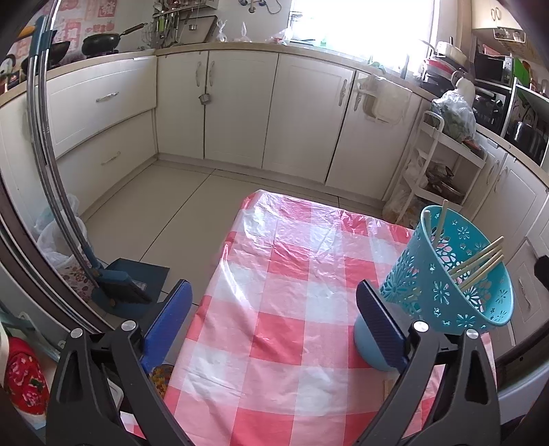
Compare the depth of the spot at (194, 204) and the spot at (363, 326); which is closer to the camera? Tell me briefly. the spot at (363, 326)
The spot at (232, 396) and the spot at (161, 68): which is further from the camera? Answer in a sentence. The spot at (161, 68) is further away.
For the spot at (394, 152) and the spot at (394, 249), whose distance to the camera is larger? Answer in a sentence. My answer is the spot at (394, 152).
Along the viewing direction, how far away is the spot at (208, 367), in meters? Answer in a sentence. Its depth is about 0.164 m.
